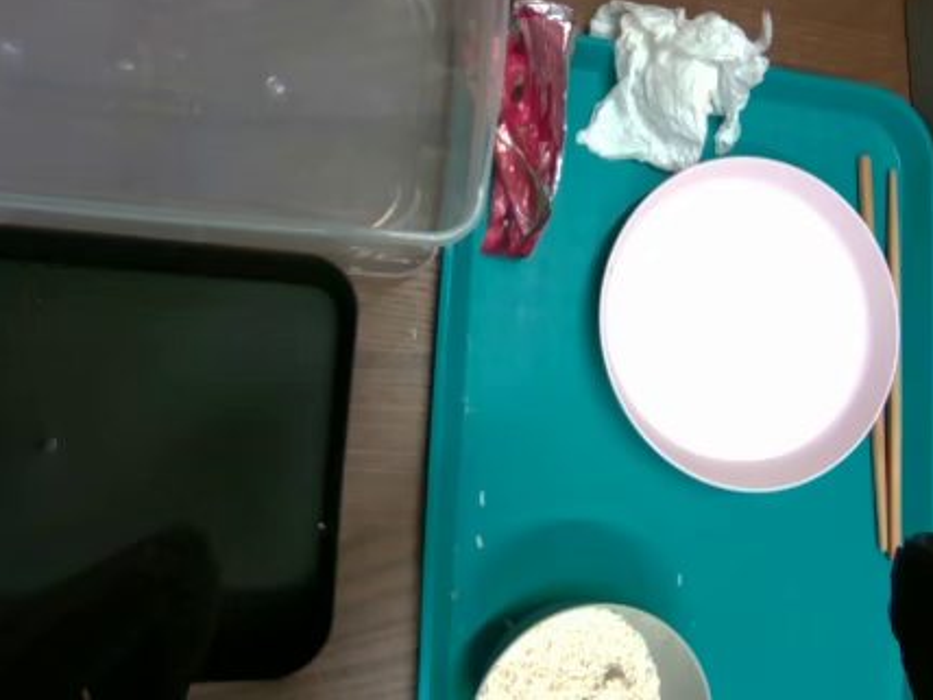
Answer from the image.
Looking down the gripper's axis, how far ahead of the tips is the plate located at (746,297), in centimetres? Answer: I'd say 30.8 cm.
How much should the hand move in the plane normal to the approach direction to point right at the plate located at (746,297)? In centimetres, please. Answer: It's 11.1 cm to the right and 10.5 cm down in the gripper's frame.
